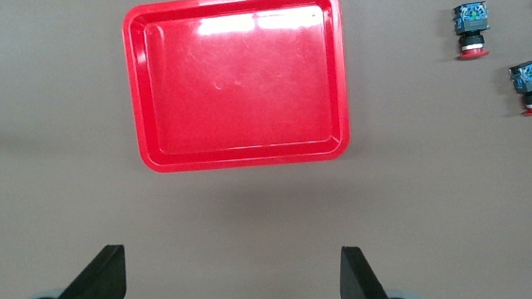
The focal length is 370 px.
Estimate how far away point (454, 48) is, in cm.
55.6
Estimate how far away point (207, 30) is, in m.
0.579
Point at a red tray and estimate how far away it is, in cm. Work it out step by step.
Pixel: (238, 83)
Edges: (131, 91), (344, 69)
Size in pixels = sqrt((344 - 131)^2 + (91 - 69)^2) = 214 px
Real size ≈ 33.1 cm
Distance from the camera = focal length * real size / size in pixels = 370 * 33.1 / 214 = 57.2 cm
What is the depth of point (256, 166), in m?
0.605
